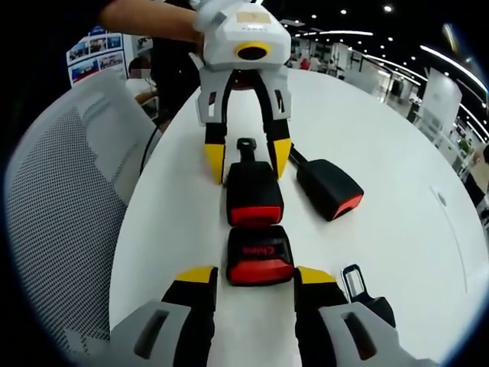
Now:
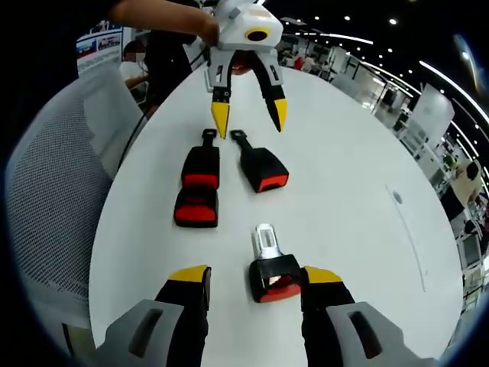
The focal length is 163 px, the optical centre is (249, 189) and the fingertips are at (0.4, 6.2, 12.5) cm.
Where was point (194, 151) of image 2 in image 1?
[233, 170]
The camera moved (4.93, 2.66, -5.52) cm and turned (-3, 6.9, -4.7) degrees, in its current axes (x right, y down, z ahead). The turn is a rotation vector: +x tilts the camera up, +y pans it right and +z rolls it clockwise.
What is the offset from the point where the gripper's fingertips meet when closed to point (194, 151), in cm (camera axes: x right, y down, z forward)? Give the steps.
In image 1: (233, 170)
Lens distortion: too large to triangulate
Estimated depth ~ 22.3 cm
Right of the camera ~ -8.0 cm
Down from the camera ~ -5.6 cm
Offset = (right, down, depth) - fingertips = (-8.0, -5.6, 22.3) - (0.4, 6.2, 12.5) = (-8.4, -11.8, 9.8) cm
Would the fingertips close on that exact spot? no
